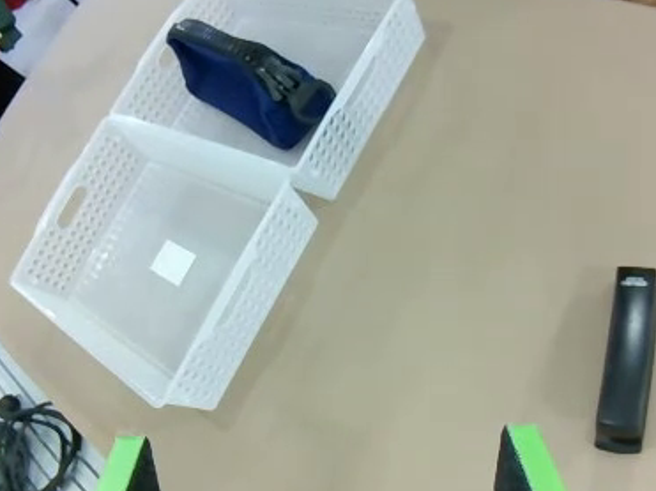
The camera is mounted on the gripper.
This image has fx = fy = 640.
estimated depth of the navy pouch located at x=251, y=73: 55 centimetres.
range offset the spot at x=515, y=34 behind the black stapler located at x=626, y=359: 19 centimetres.
point-to-point distance the navy pouch located at x=251, y=73–the black stapler located at x=626, y=359: 39 centimetres.
direct distance the spot at x=534, y=57–the spot at x=522, y=22: 5 centimetres.
more remote of the spot at x=619, y=301 and the spot at x=522, y=22: The spot at x=522, y=22.
